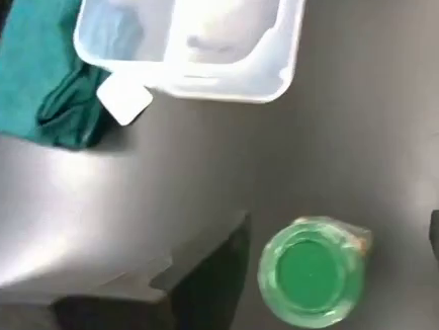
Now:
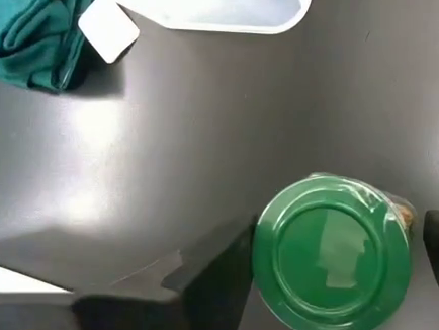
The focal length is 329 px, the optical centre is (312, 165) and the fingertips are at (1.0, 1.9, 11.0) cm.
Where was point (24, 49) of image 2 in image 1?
[57, 117]
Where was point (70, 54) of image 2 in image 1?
[90, 118]
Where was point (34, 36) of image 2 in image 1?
[65, 107]
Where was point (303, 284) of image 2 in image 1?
[296, 293]
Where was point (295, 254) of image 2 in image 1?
[293, 273]
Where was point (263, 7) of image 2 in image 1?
[255, 84]
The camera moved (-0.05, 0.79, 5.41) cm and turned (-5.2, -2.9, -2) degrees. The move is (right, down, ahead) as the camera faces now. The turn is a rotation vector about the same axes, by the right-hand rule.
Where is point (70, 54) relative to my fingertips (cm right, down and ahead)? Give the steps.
In image 1: (90, 118)
Lens distortion: small
Without the rotation = (90, 118) rotated by (5.2, 2.9, 2) degrees = (112, 82)
Parallax in x = 112 - 70 = 42 px
Pixels from centre = 112 - 312 = -200 px
Depth = (focal length * move right - pixels from centre * move ahead) / parallax = (329 * (-0.05) - (-200) * 5.41) / 42 = (-16.45 - (-1082)) / 42 = 1065.55 / 42 = 25.4 cm
Right of the camera ~ -18.9 cm
Down from the camera ~ -8.8 cm
From the fingertips = (right, down, depth) - fingertips = (-18.9, -8.8, 25.4) - (1.0, 1.9, 11.0) = (-19.9, -10.7, 14.4) cm
Would the fingertips close on that exact spot? no
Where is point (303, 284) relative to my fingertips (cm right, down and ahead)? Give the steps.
In image 1: (296, 293)
Lens distortion: small
Without the rotation = (296, 293) rotated by (5.2, 2.9, 2) degrees = (309, 259)
Parallax in y = 259 - 284 = -25 px
Pixels from centre = 259 - 165 = 94 px
Depth = (focal length * move down - pixels from centre * move ahead) / parallax = (329 * 0.79 - 94 * 5.41) / (-25) = (259.91 - 508.54) / (-25) = -248.63 / (-25) = 9.9 cm
Right of the camera = (x - centre x) * depth / focal length = (303 - 312) * 9.9 / 329 = -0.3 cm
Down from the camera = (y - centre y) * depth / focal length = (284 - 165) * 9.9 / 329 = 3.6 cm
From the fingertips = (right, down, depth) - fingertips = (-0.3, 3.6, 9.9) - (1.0, 1.9, 11.0) = (-1.3, 1.7, -1.1) cm
Would the fingertips close on that exact spot? maybe
